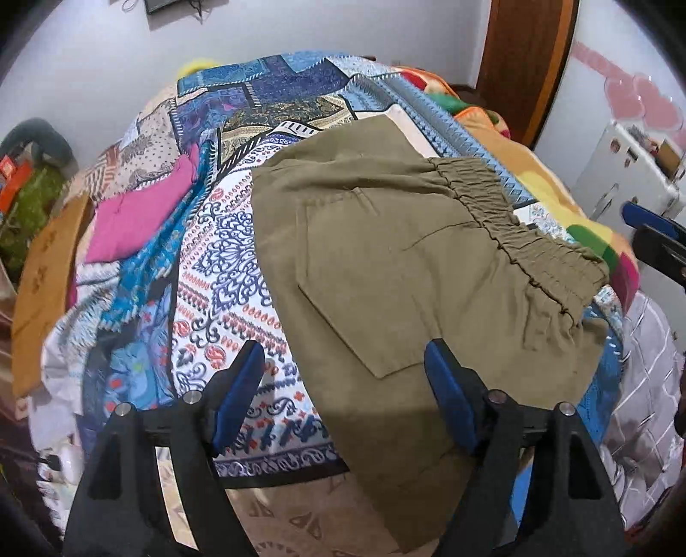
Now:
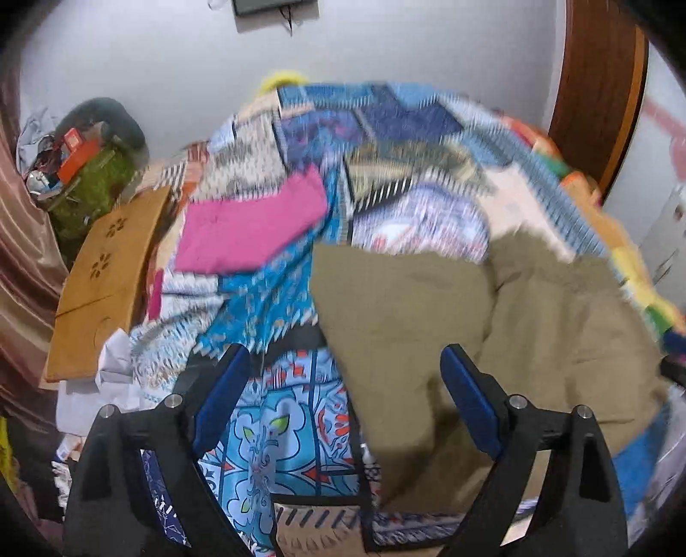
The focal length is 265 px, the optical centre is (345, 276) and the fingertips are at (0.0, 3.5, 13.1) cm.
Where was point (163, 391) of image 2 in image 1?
[81, 366]
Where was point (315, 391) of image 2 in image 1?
[154, 331]
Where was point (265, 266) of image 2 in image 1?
[149, 241]
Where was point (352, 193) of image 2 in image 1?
[219, 160]
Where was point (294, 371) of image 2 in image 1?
[144, 318]
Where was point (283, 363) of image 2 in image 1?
[141, 314]
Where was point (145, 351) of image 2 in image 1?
[68, 338]
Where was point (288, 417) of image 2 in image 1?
[142, 360]
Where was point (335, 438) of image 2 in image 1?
[160, 369]
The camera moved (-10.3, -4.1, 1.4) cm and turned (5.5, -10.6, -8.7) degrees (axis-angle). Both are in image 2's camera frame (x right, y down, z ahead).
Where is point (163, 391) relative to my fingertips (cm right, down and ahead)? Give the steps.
In image 1: (81, 366)
Lens distortion: too large to triangulate
Estimated depth: about 20.8 cm
Right of the camera: about -18.9 cm
Down from the camera: about 12.0 cm
From the fingertips = (right, down, depth) - fingertips = (-18.9, 12.0, 20.8) - (0.0, 3.5, 13.1) = (-18.9, 8.5, 7.7) cm
Between the fingers? no
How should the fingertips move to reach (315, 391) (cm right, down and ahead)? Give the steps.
In image 1: (154, 331)
Lens distortion: too large to triangulate
Estimated depth: about 17.4 cm
Right of the camera: about -2.1 cm
Down from the camera: about 8.2 cm
From the fingertips = (right, down, depth) - fingertips = (-2.1, 8.2, 17.4) - (0.0, 3.5, 13.1) = (-2.1, 4.7, 4.3) cm
Between the fingers? no
